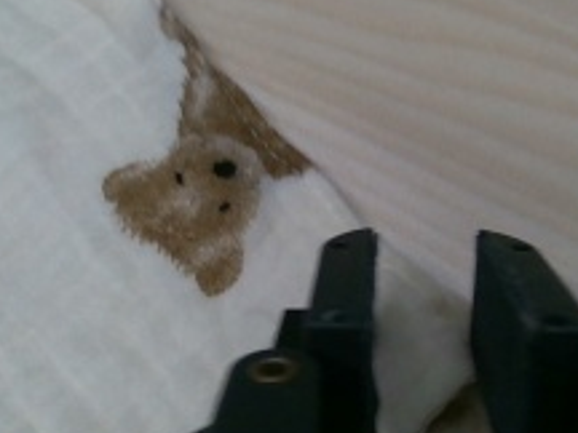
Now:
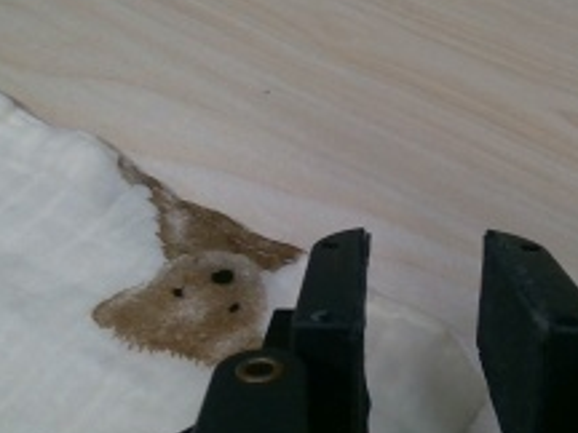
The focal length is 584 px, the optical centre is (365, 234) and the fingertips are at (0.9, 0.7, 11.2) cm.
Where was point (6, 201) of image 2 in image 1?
[61, 36]
